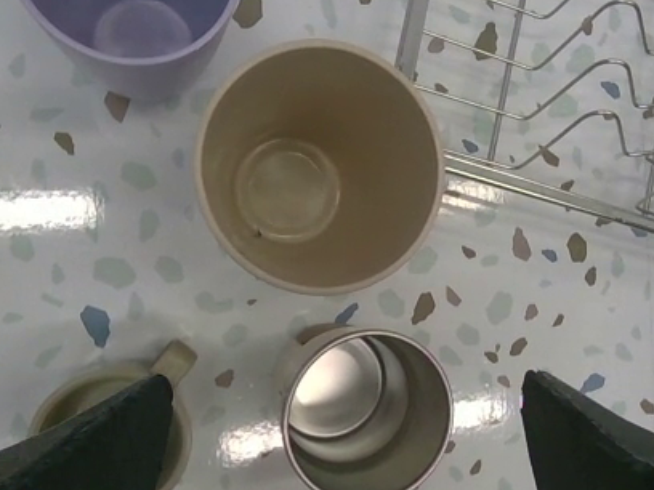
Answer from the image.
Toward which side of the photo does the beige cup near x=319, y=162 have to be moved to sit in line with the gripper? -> right
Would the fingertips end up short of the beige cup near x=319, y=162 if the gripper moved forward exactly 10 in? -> Nope.
